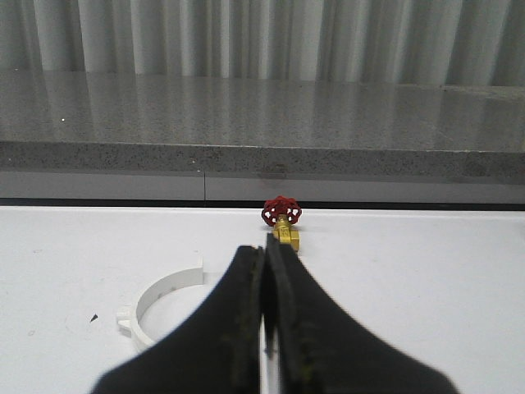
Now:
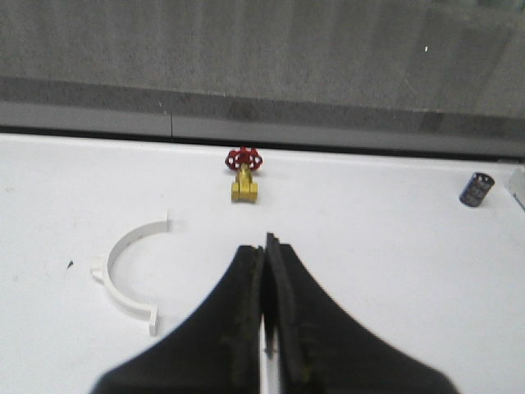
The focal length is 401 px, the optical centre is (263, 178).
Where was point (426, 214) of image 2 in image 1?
[496, 257]
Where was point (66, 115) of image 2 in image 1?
[101, 182]
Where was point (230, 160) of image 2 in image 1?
[267, 214]
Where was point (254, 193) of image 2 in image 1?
[296, 241]
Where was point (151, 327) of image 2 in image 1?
hidden
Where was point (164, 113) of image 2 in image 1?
[197, 172]
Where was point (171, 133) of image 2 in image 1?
[205, 197]
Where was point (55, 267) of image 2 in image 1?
[77, 320]
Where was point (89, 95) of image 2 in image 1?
[124, 158]
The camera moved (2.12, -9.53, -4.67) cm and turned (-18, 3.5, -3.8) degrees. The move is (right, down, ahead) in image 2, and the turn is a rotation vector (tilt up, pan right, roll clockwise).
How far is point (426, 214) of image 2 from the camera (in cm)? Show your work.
In image 1: (496, 257)
Lens distortion: small
Corrected for the turn = (496, 257) rotated by (18, -3.5, 3.8) degrees = (459, 143)
Disparity in y = 143 - 214 = -71 px
Pixels from centre = 143 - 178 = -35 px
Depth = (focal length * move down - pixels from centre * move ahead) / disparity = (401 * (-9.53) - (-35) * (-4.67)) / (-71) = (-3821.53 - 163.45) / (-71) = -3984.98 / (-71) = 56.1 cm
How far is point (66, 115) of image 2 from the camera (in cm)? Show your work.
In image 1: (101, 182)
Lens distortion: small
Corrected for the turn = (101, 182) rotated by (18, -3.5, 3.8) degrees = (66, 38)
Disparity in y = 38 - 115 = -77 px
Pixels from centre = 38 - 178 = -140 px
Depth = (focal length * move down - pixels from centre * move ahead) / disparity = (401 * (-9.53) - (-140) * (-4.67)) / (-77) = (-3821.53 - 653.8) / (-77) = -4475.33 / (-77) = 58.1 cm
